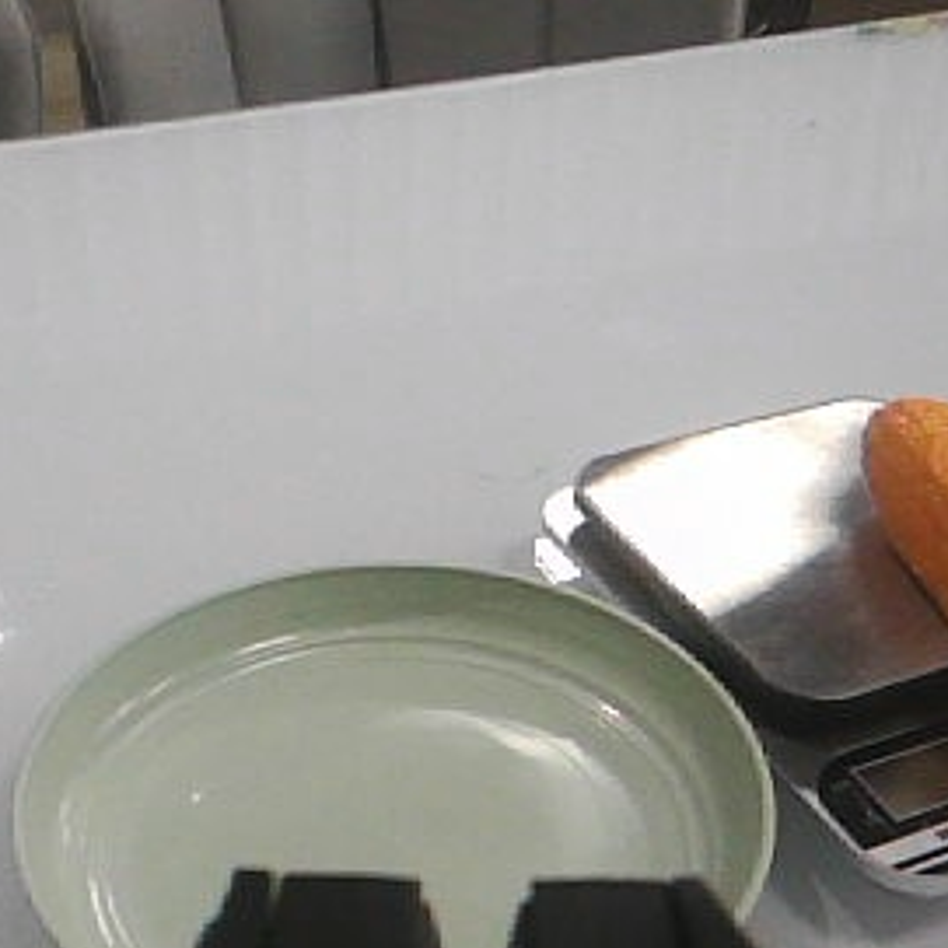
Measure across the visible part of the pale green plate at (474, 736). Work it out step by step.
Real span ≈ 19.5 cm
Edge pixels: (33, 743), (763, 874)
Span in the image = √((763 - 33)² + (874 - 743)²) = 742 px
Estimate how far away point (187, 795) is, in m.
0.472
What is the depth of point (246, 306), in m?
0.743
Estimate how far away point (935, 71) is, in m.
1.027
